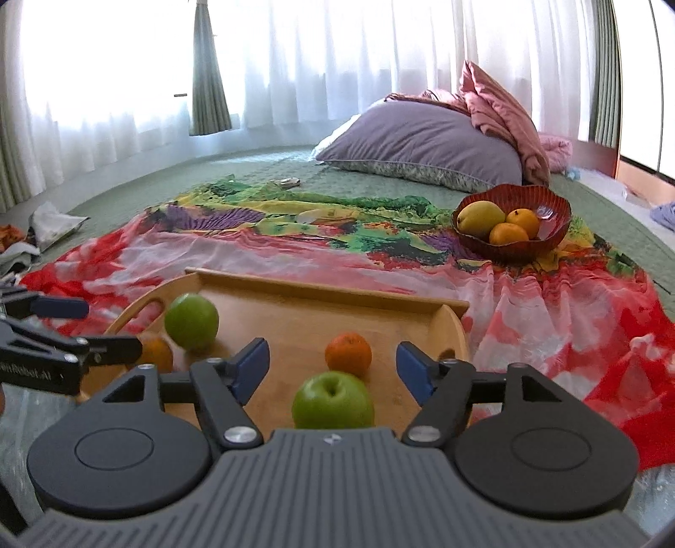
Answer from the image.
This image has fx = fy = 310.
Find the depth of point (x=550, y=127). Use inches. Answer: 46.1 inches
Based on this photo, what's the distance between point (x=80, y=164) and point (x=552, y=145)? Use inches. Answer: 76.6 inches
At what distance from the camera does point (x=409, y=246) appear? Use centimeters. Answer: 48.7 centimeters
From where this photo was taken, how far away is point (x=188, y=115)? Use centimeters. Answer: 151.7 centimeters
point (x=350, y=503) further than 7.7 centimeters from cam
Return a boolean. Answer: false
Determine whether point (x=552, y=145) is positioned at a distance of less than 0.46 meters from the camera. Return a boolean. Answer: false
